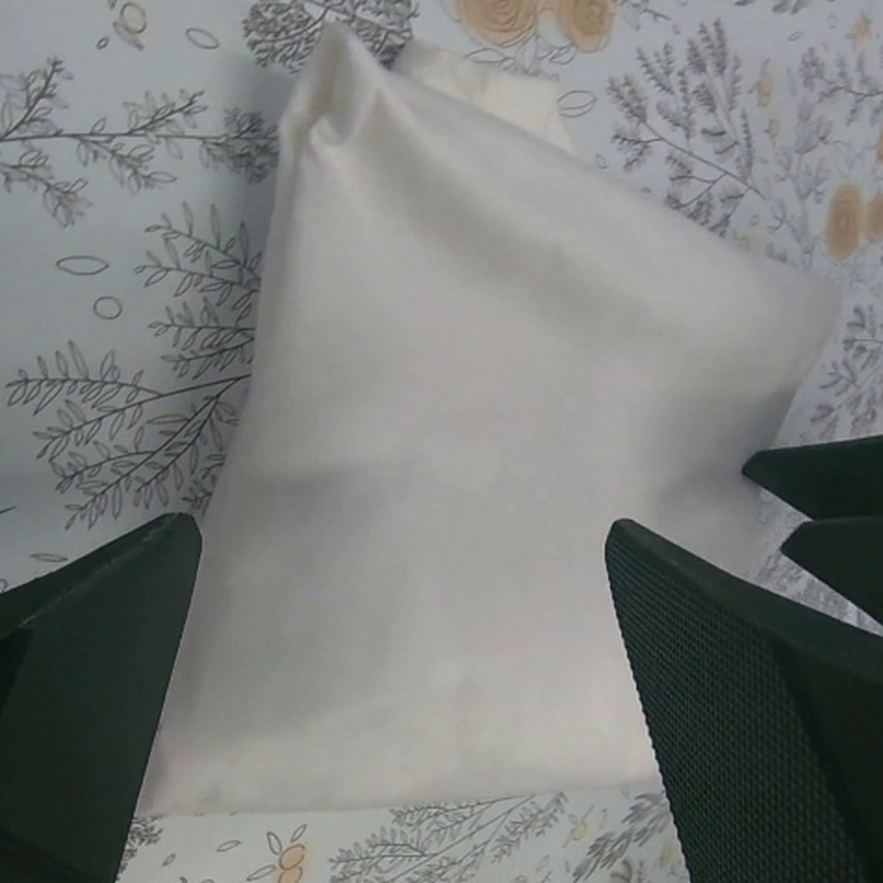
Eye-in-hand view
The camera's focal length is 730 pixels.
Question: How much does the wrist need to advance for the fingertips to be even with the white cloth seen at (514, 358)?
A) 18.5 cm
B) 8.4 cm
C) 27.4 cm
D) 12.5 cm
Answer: B

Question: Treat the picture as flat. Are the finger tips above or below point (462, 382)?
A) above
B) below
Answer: B

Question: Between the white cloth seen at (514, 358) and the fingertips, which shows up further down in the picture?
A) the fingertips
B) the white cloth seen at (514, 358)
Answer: A

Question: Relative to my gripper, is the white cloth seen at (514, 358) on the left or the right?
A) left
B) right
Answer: B

